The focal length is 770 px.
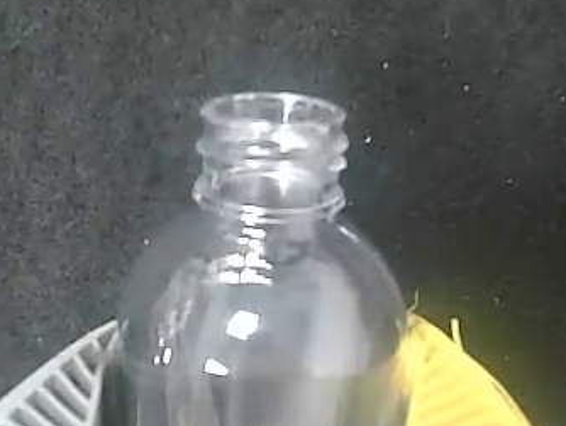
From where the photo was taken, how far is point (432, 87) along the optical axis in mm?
142

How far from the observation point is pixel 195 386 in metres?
0.104

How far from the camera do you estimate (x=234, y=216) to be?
0.110 metres

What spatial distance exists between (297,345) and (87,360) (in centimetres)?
3.3

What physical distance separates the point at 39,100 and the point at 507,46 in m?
0.087

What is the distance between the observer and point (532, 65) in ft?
0.466

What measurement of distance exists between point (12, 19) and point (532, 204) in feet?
0.337

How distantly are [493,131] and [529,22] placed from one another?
0.78 inches

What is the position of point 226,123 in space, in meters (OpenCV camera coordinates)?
(-0.008, -0.013, 0.110)

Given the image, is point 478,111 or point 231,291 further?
point 478,111

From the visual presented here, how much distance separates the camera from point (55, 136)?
0.145 meters

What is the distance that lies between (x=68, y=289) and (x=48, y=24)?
5.1 cm

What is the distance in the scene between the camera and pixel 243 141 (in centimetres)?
10.9

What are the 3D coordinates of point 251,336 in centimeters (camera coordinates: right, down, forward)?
(-0.4, 1.7, 10.4)

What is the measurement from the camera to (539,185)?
14.6 cm

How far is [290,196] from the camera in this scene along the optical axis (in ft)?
0.356

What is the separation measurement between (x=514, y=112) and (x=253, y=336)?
0.070 meters

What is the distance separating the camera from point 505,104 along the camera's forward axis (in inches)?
5.64

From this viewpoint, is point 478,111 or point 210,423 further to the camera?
point 478,111

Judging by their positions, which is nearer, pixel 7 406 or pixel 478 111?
pixel 7 406

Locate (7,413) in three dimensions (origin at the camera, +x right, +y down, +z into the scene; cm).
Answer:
(-3.7, 2.7, 10.0)
